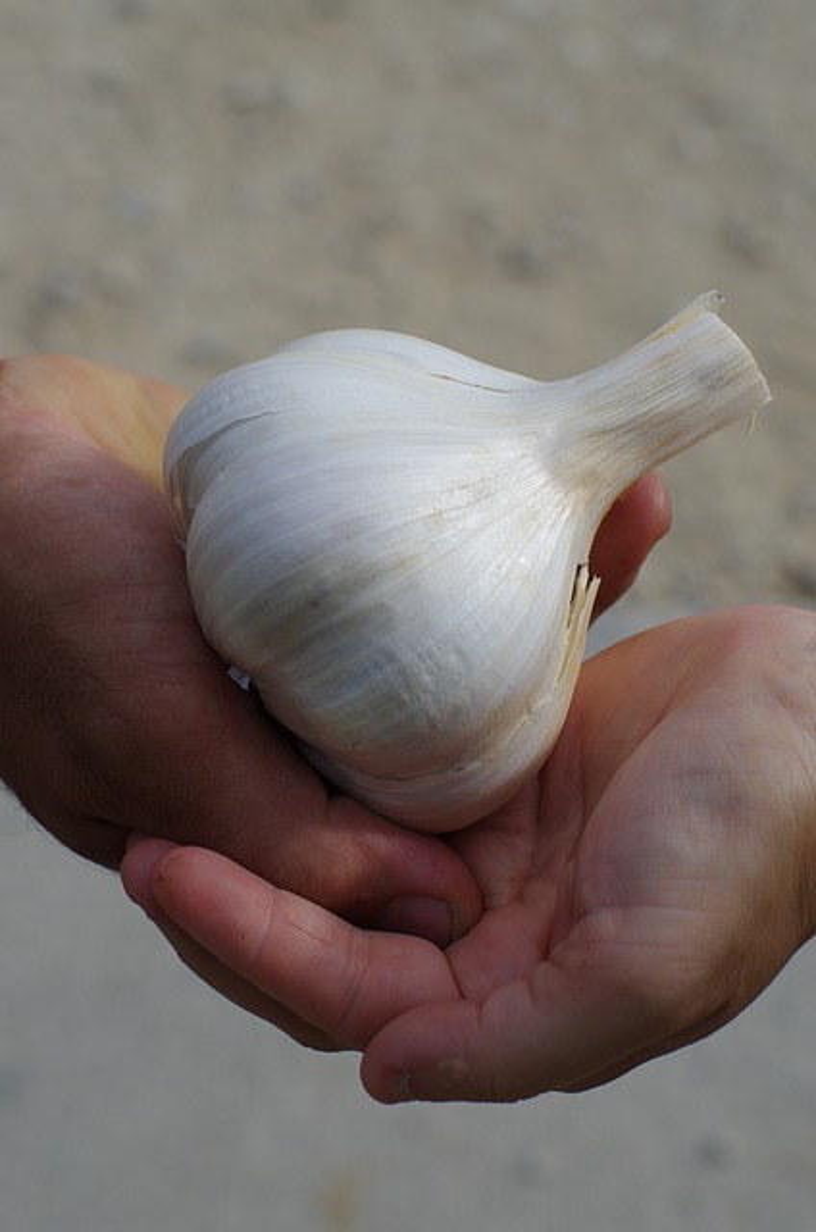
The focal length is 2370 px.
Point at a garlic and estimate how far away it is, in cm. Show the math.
Pixel: (426, 541)
Edges: (247, 674), (720, 322)
Size in the image = sqrt((720 - 247)**2 + (674 - 322)**2) = 590 px
Physical size ~ 11.2 cm
Depth = focal length * physical size / size in the image = 2370 * 11.2 / 590 = 45.0 cm
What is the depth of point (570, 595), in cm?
46.3
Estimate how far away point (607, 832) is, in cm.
44.3
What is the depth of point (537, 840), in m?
0.49
